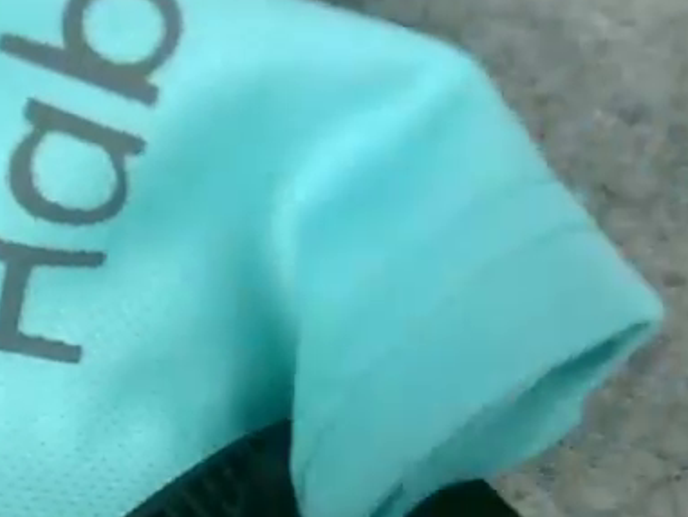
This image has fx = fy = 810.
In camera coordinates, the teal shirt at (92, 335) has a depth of 10.4 cm.
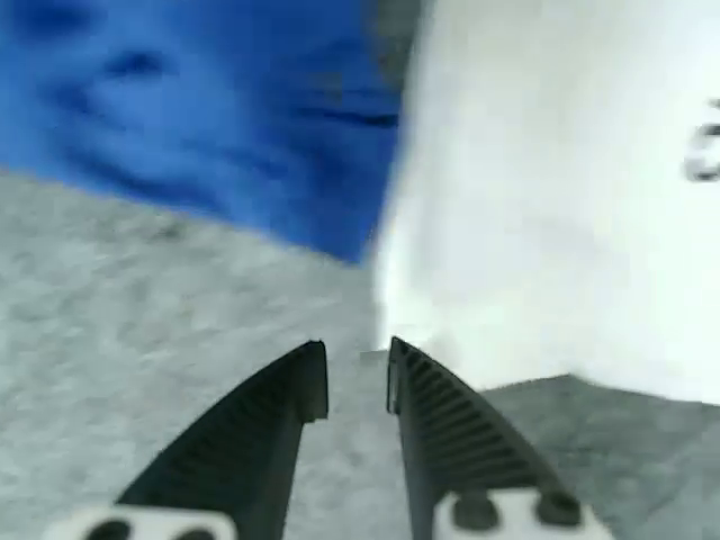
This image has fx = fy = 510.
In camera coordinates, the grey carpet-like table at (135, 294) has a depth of 15.5 cm.
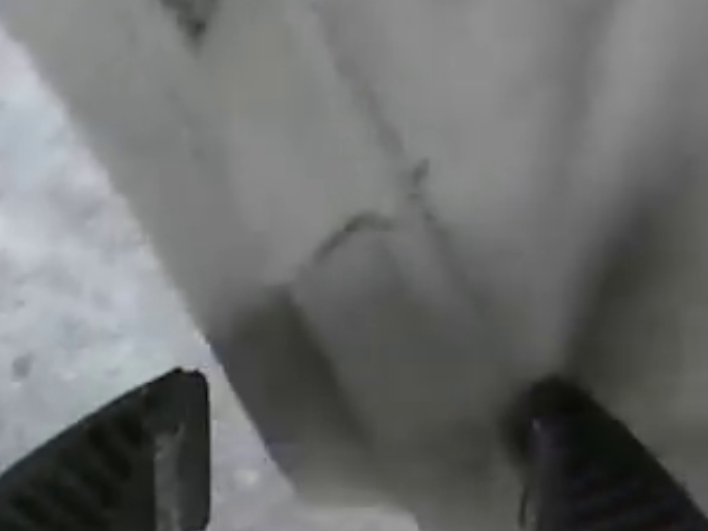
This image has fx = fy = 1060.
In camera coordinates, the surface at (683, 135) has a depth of 11.3 cm.
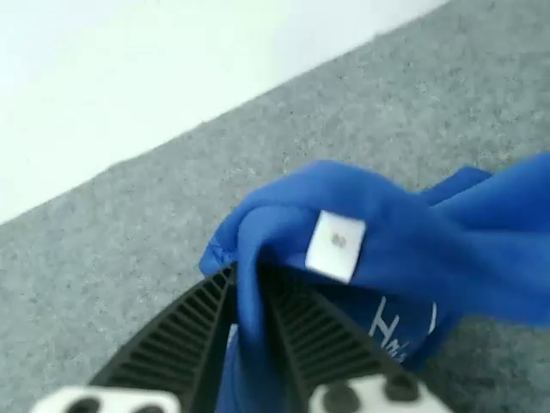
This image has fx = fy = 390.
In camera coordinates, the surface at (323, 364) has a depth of 8.5 cm.
